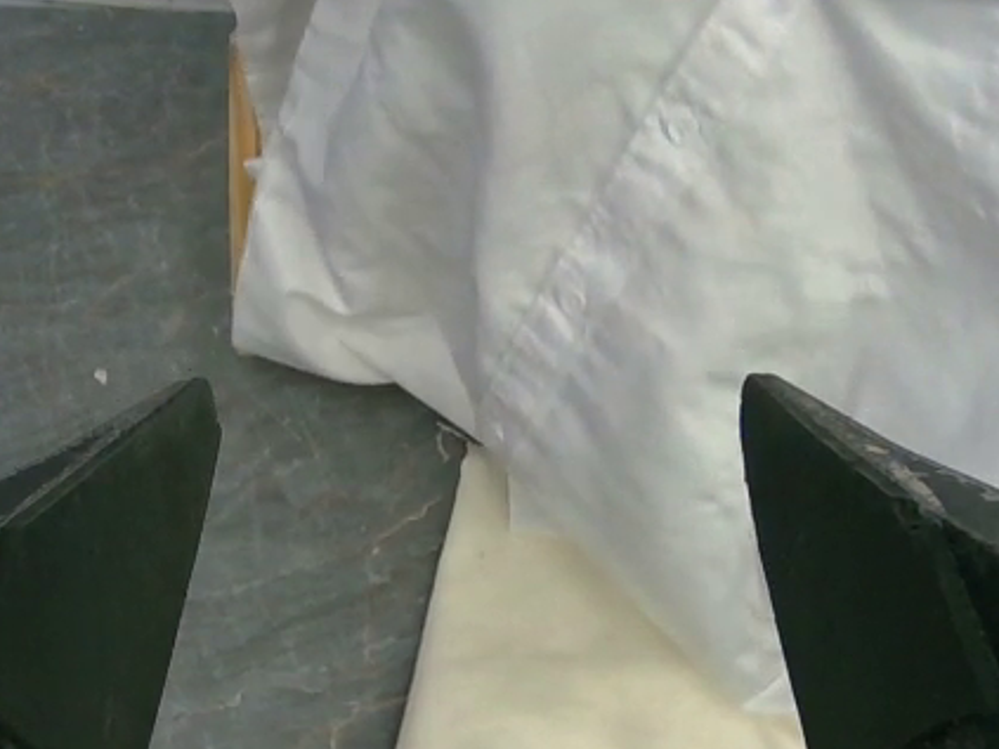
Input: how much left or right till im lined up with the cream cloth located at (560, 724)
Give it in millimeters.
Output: Something like 39 millimeters to the right.
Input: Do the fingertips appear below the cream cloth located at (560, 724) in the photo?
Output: No.
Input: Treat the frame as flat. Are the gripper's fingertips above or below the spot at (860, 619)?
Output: The gripper's fingertips appear above the spot at (860, 619) in the frame.
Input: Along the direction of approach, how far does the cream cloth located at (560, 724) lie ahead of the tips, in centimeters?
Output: About 4.0 centimeters, forward only.
